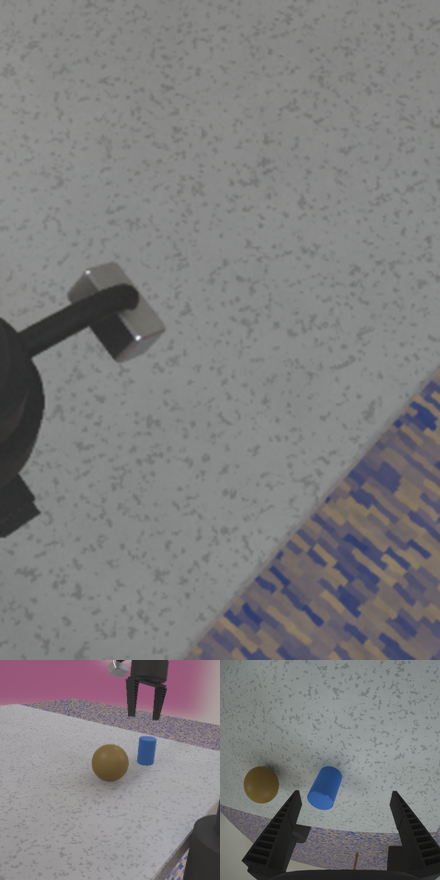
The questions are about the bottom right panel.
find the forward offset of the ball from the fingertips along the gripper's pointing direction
That'd be 67 mm.

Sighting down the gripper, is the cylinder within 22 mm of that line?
no

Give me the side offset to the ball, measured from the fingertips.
Best guess: 134 mm to the left.

